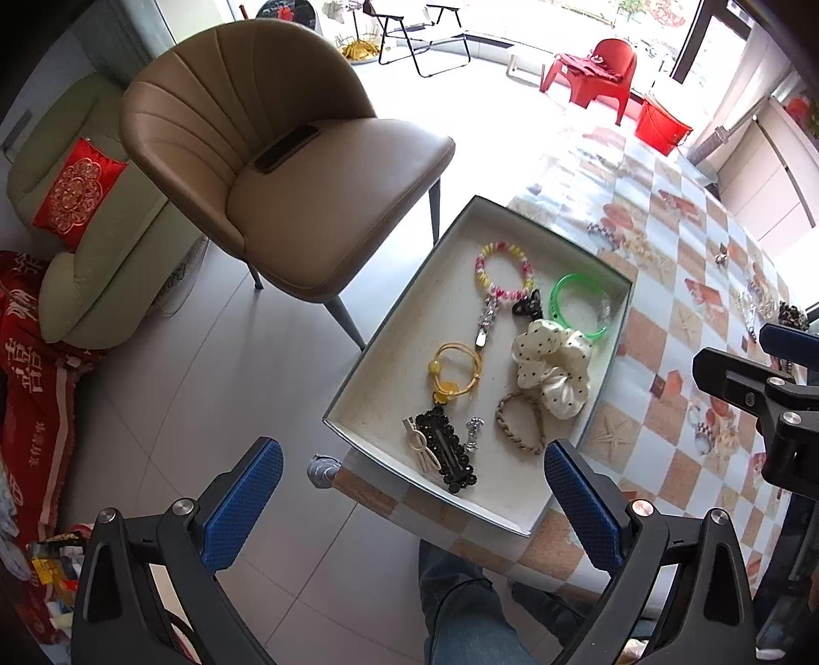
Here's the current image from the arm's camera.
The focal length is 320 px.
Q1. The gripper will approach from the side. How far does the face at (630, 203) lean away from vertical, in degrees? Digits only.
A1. 90

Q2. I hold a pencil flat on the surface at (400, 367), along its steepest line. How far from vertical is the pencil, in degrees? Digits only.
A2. 88

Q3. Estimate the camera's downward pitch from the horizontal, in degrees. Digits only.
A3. 71

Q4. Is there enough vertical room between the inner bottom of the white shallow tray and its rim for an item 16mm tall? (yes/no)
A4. Yes

